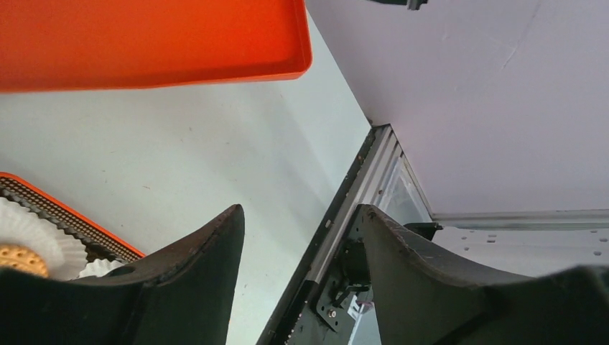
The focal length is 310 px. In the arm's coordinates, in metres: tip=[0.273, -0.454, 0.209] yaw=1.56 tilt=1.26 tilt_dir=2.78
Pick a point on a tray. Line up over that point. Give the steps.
Tray: pixel (59, 26)
Where the gripper would land: (146, 226)
Offset right in the image ≈ -0.088 m
Offset up in the image ≈ 0.141 m
Image right, in the arm's axes = (cos(yaw), sin(yaw)) = (cos(1.56), sin(1.56)) = (0.011, 1.000)
Image up, in the arm's axes = (-sin(yaw), cos(yaw)) = (-1.000, 0.011)
Move = offset right × image right + offset up × image up = -0.088 × (0.011, 1.000) + 0.141 × (-1.000, 0.011) = (-0.142, -0.086) m
Target = tip + move = (0.273, -0.454) + (-0.142, -0.086) = (0.131, -0.540) m
Distance to move = √((-0.142)² + (-0.086)²) = 0.166 m
Lined up already (within 0.02 m)? 0.166 ≥ 0.02, so no
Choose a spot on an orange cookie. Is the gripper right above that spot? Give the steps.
Orange cookie: pixel (19, 258)
Where the gripper would land: (146, 226)
Offset right in the image ≈ -0.083 m
Offset up in the image ≈ -0.025 m
Image right, in the arm's axes = (cos(yaw), sin(yaw)) = (cos(1.56), sin(1.56)) = (0.011, 1.000)
Image up, in the arm's axes = (-sin(yaw), cos(yaw)) = (-1.000, 0.011)
Move = offset right × image right + offset up × image up = -0.083 × (0.011, 1.000) + (-0.025) × (-1.000, 0.011) = (0.024, -0.083) m
Target = tip + move = (0.273, -0.454) + (0.024, -0.083) = (0.297, -0.537) m
Distance to move = √(0.024² + (-0.083)²) = 0.086 m
Lined up (within 0.02 m)? 0.086 ≥ 0.02, so no
